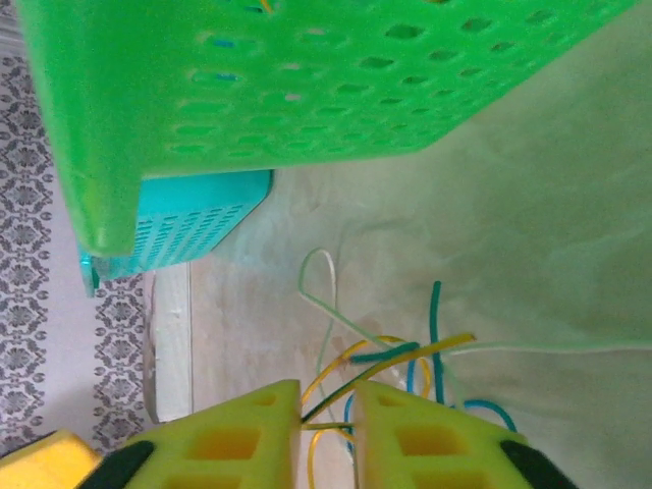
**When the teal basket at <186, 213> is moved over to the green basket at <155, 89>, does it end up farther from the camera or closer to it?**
Closer

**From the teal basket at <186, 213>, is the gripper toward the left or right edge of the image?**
Right

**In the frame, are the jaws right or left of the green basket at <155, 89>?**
Right

